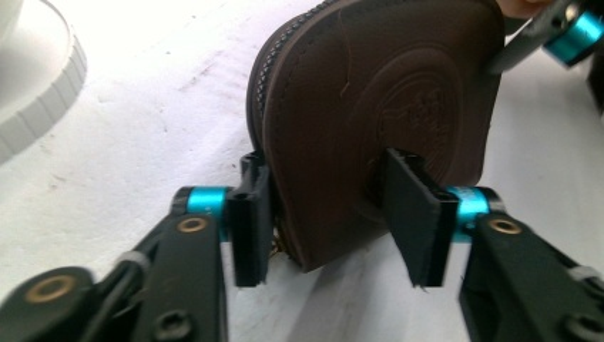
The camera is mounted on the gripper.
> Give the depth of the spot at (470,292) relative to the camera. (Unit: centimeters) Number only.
6.9
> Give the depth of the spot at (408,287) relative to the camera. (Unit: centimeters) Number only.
12.0
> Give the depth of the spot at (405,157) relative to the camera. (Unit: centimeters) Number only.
9.3
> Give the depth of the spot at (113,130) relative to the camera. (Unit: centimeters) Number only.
14.2
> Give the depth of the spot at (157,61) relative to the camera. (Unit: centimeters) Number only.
17.9
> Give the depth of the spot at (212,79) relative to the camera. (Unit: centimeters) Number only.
17.9
